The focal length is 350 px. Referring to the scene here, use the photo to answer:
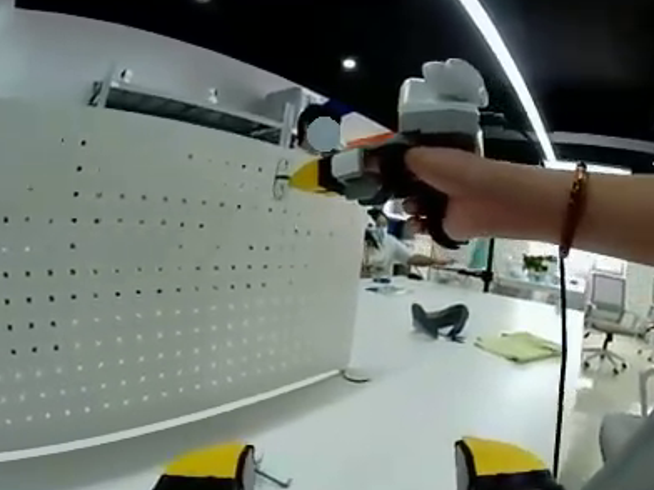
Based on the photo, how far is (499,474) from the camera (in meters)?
0.073

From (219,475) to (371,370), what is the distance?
0.617 meters

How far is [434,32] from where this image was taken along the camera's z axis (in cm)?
278.8

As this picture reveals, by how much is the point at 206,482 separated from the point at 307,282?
18.49 inches

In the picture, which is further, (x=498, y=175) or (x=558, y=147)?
(x=558, y=147)

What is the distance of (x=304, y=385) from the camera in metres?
0.562

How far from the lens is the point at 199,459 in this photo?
0.090 meters

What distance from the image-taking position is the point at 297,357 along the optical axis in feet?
1.804

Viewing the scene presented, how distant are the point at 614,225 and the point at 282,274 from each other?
42.3cm

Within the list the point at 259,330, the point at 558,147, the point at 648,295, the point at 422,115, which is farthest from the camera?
the point at 558,147

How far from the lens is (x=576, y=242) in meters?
0.186

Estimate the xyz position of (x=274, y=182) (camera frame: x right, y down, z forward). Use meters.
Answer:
(-0.072, -0.086, 0.477)

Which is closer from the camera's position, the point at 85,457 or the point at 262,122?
the point at 85,457

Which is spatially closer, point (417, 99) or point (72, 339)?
point (417, 99)

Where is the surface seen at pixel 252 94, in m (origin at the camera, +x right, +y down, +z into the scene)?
(-0.740, -1.495, 3.214)

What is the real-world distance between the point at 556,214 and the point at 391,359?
0.611 meters

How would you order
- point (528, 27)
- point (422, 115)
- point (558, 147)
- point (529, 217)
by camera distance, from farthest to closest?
point (558, 147), point (528, 27), point (422, 115), point (529, 217)

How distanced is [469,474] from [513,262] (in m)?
4.191

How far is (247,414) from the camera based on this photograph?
451mm

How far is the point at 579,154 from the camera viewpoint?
4436 millimetres

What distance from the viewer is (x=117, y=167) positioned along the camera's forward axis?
31.8cm

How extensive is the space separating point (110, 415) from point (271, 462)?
200mm

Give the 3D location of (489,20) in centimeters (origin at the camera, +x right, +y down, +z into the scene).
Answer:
(106.9, -157.9, 188.0)
